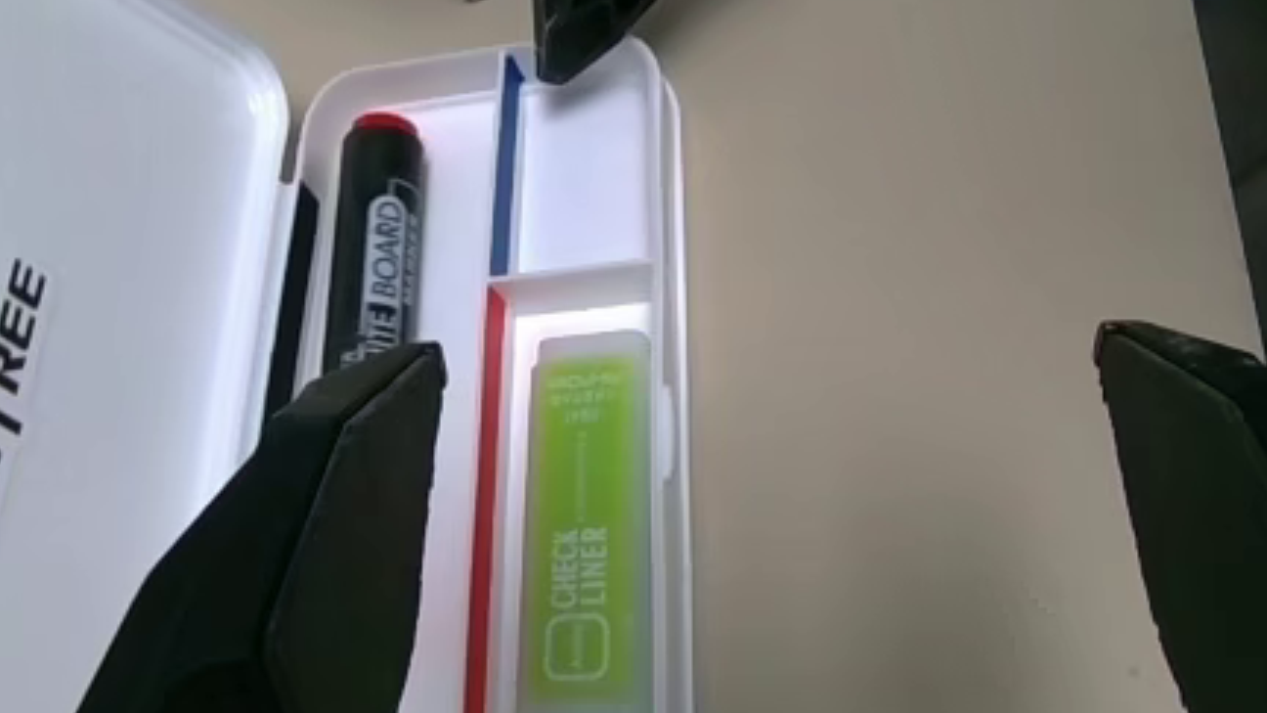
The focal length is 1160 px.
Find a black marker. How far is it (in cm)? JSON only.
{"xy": [376, 195], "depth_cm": 25.4}
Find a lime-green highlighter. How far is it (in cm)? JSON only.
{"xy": [585, 658], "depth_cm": 20.8}
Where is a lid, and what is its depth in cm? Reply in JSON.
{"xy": [13, 242], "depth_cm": 20.9}
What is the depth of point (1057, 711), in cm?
19.7
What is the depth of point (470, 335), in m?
0.246
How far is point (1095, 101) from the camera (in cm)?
24.7
